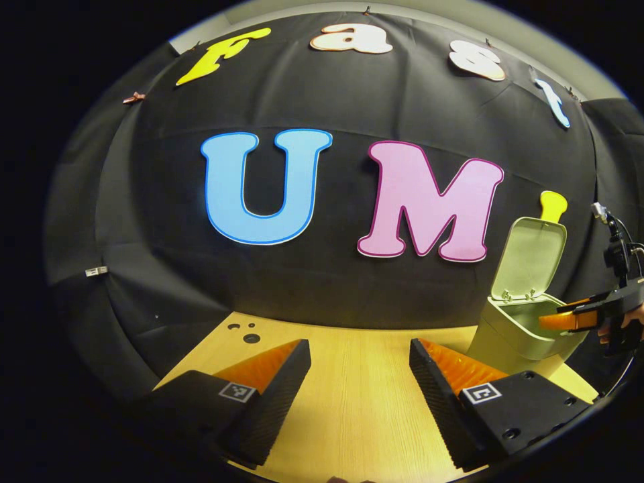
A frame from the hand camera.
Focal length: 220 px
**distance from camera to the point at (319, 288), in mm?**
560 mm

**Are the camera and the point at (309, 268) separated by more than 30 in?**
no

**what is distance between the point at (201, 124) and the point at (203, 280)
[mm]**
522 mm

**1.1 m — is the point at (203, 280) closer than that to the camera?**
yes

